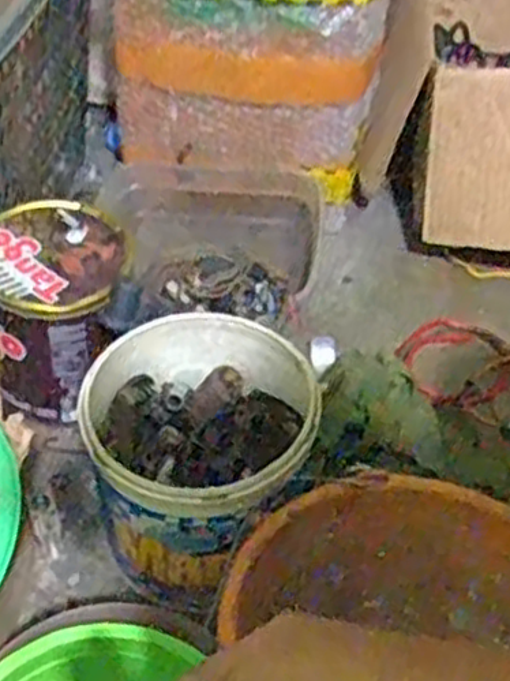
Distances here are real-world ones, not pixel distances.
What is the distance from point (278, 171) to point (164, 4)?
0.201 m

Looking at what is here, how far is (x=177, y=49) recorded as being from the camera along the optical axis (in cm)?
92.8

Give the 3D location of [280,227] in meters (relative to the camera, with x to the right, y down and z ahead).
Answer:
(0.025, -0.118, 1.025)

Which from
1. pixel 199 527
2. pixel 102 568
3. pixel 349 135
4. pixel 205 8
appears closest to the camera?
pixel 199 527

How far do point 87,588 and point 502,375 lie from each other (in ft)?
1.520

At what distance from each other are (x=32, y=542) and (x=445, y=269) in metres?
0.549

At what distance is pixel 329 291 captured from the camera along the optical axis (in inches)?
40.41

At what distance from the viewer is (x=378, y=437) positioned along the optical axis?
852mm

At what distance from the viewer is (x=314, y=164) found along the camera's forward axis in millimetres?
1000

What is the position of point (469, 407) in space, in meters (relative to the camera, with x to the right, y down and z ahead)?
(0.209, 0.068, 0.897)

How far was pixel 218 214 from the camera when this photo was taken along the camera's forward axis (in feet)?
3.350

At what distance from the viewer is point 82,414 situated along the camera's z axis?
0.663 meters

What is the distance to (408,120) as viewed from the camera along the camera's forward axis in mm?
979

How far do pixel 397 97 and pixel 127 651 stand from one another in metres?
0.613

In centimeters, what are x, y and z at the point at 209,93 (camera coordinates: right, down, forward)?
(-4.9, -24.1, 96.0)

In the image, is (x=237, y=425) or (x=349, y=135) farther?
(x=349, y=135)

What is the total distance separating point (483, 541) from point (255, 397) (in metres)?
0.209

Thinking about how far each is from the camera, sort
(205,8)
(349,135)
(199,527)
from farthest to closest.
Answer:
(349,135)
(205,8)
(199,527)

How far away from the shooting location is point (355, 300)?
3.377ft

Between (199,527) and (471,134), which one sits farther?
(471,134)

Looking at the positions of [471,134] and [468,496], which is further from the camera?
[471,134]

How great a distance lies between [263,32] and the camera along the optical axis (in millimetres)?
905

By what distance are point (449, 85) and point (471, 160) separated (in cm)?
7.3
